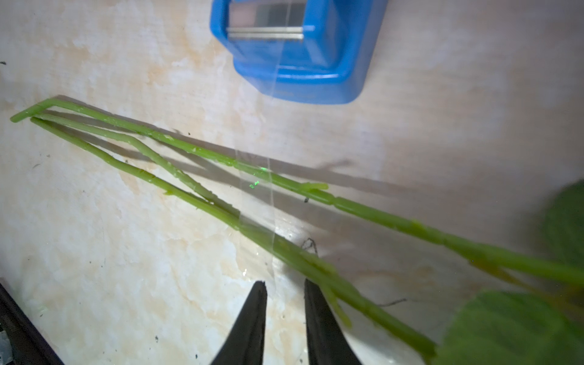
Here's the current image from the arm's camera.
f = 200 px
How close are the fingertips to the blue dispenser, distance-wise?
about 9 cm
